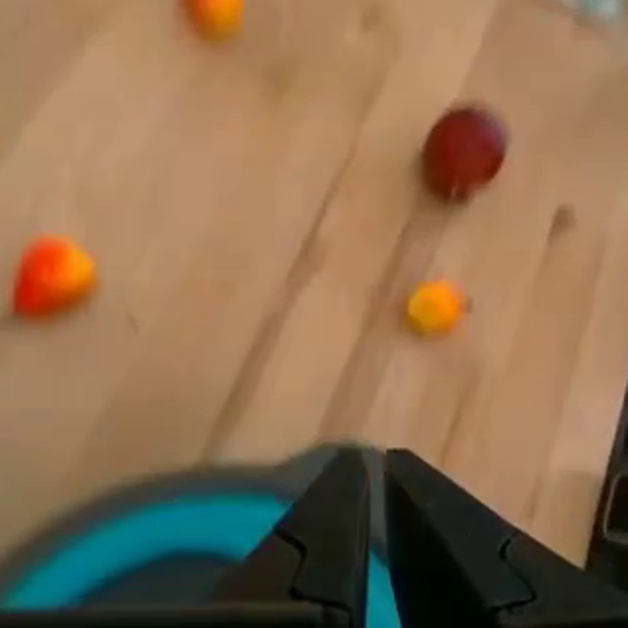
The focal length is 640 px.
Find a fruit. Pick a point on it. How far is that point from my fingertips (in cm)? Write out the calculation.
Where the fingertips would meet: at (371, 471), depth ≈ 11.0 cm
Fruit: at (462, 153), depth ≈ 35.2 cm
Ahead = object depth - fingertip depth = 35.2 - 11.0 = 24.2 cm
Right of the fingertips ≈ 7.3 cm
Down from the fingertips ≈ -13.2 cm
Distance = sqrt(ahead^2 + right^2 + down^2) = sqrt(24.2^2 + 7.3^2 + (-13.2)^2) = 28.5 cm
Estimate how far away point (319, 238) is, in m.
0.343
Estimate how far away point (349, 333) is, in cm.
33.9
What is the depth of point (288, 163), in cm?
34.4
